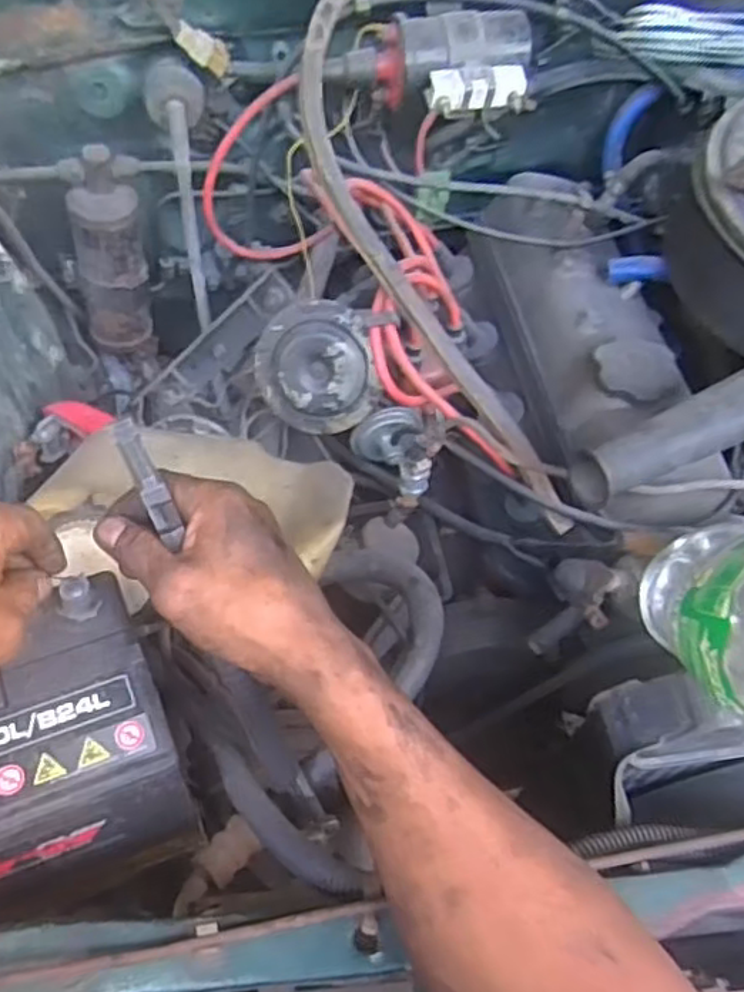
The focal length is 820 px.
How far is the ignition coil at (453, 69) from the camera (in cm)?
64.2
